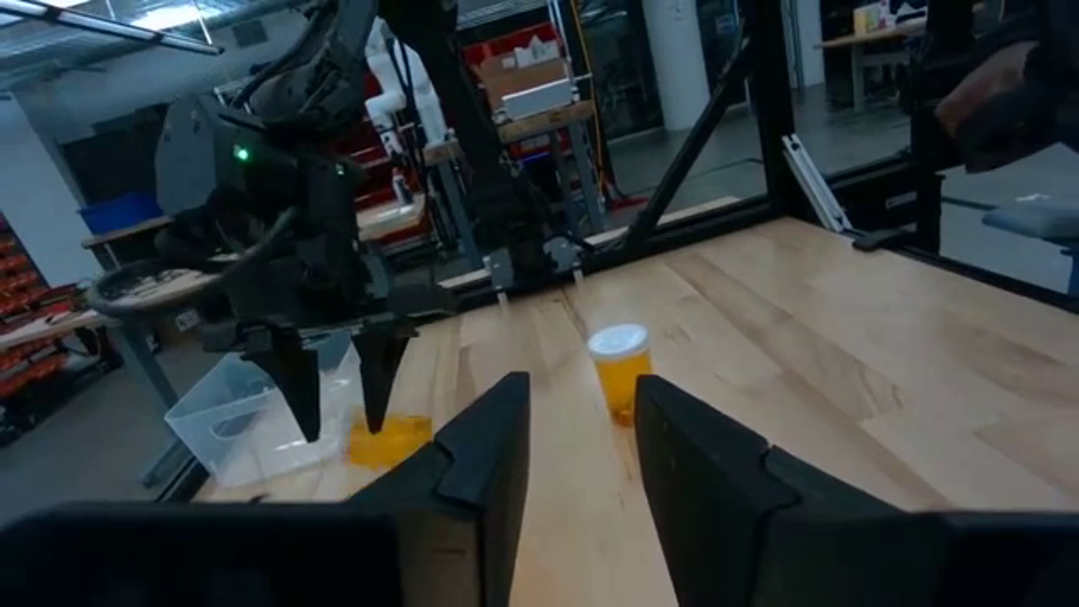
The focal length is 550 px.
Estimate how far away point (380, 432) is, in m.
0.419
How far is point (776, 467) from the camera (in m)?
0.067
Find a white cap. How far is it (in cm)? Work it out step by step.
Pixel: (619, 343)
Opposite edges: (589, 349), (648, 335)
Size in pixels = sqrt((648 - 589)^2 + (349 - 335)^2) = 61 px
True size ≈ 4.4 cm
Depth = focal length * true size / size in pixels = 550 * 4.4 / 61 = 39.7 cm
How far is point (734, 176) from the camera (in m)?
3.628
